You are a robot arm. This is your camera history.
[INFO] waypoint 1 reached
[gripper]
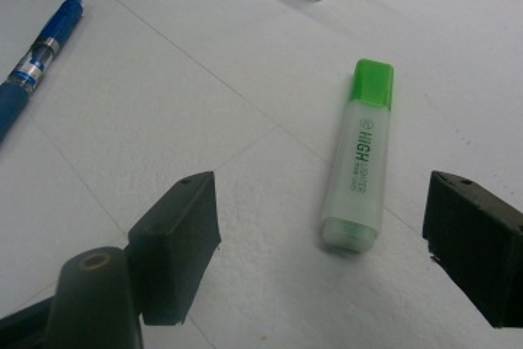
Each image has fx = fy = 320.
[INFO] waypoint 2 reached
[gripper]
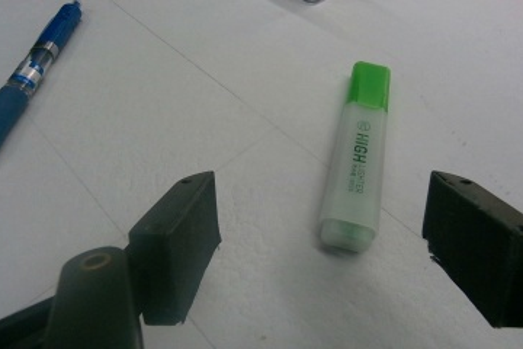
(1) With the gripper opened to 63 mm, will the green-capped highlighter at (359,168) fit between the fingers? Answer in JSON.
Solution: {"estimate": true}
